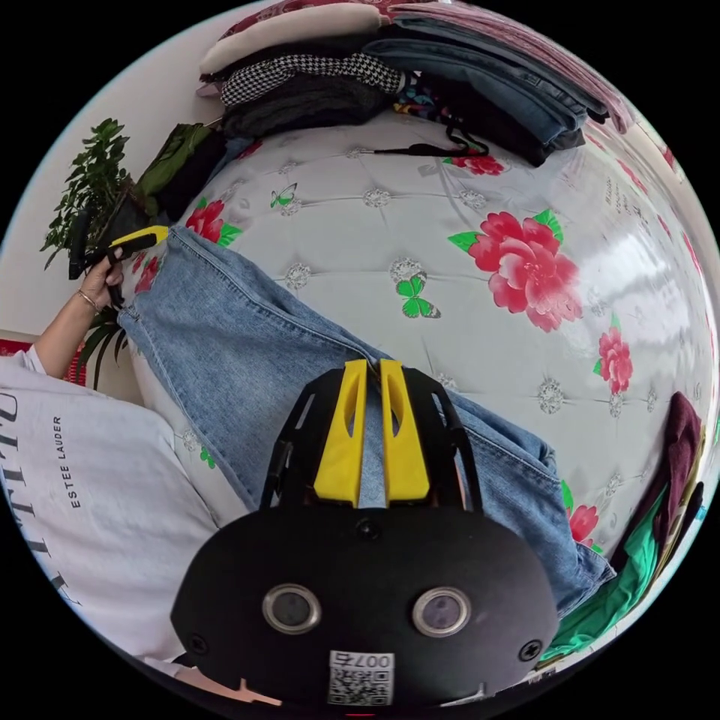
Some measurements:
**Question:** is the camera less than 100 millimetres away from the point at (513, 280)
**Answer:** no

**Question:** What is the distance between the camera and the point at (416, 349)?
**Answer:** Seen from the camera, the point at (416, 349) lies at a depth of 257 millimetres.

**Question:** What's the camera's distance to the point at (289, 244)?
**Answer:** The camera's distance to the point at (289, 244) comes out to 307 millimetres.

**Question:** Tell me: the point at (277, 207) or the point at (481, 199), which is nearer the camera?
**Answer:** Of the point at (277, 207) and the point at (481, 199), nearest the camera position is the point at (481, 199).

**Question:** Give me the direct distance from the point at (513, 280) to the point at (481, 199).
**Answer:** Measured point to point, the point at (513, 280) and the point at (481, 199) are 154 millimetres apart.

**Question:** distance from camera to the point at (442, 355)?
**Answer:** The point at (442, 355) is at a depth of 250 millimetres.

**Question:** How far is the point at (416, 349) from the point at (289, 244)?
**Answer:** The point at (416, 349) and the point at (289, 244) are 269 millimetres apart.

